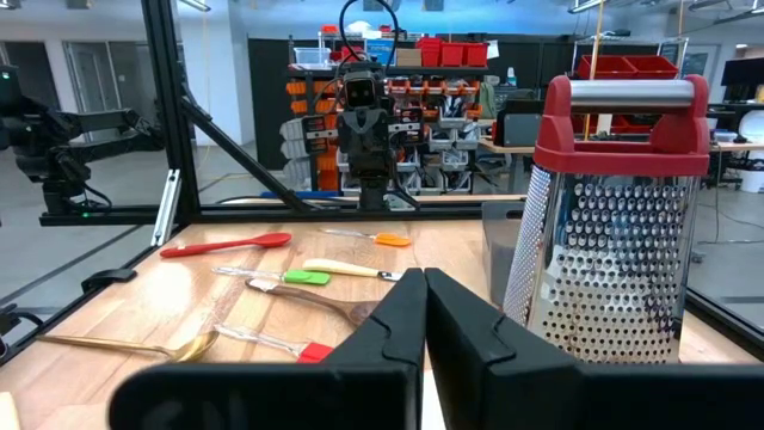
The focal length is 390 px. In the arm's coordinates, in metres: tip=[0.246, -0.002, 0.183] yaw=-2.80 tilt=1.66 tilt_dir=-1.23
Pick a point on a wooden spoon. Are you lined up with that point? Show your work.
Wooden spoon: at (356, 311)
Going straight down, the gripper lands: below the picture
Offset right in the picture ≈ -0.046 m
Offset up in the picture ≈ 0.299 m
Picture right, in the arm's axes = (cos(yaw), sin(yaw)) = (cos(-2.80), sin(-2.80)) = (-0.942, -0.335)
Picture up, in the arm's axes = (-sin(yaw), cos(yaw)) = (0.335, -0.942)
Move = offset right * picture right + offset up * picture up = -0.046 * (-0.942, -0.335) + 0.299 * (0.335, -0.942) = (0.143, -0.266) m
Goal = tip + move = (0.246, -0.002) + (0.143, -0.266) = (0.389, -0.268) m
Distance to move = sqrt(0.143^2 + (-0.266)^2) = 0.302 m
Lined up (within 0.02 m)? 0.302 >= 0.02, so no
